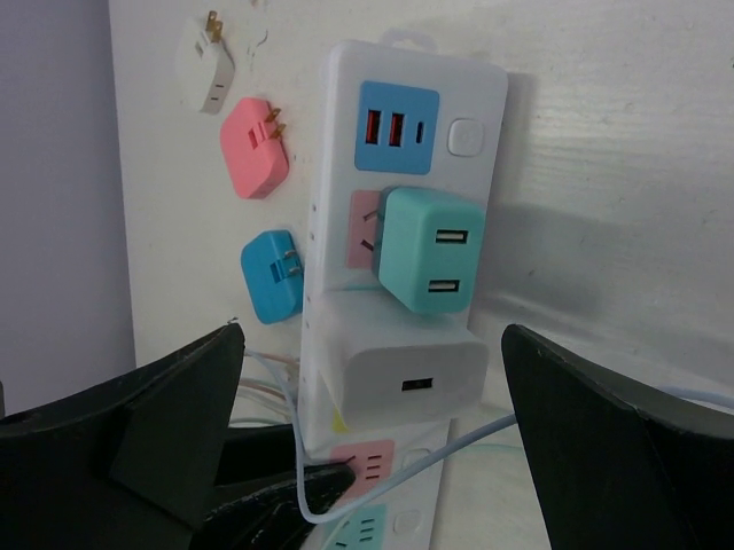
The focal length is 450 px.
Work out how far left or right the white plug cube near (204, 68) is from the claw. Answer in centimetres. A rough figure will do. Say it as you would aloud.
Left by fourteen centimetres
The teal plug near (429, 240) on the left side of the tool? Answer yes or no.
No
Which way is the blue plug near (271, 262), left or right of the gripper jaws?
Left
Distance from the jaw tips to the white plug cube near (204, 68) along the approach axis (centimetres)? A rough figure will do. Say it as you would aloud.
Twenty-eight centimetres
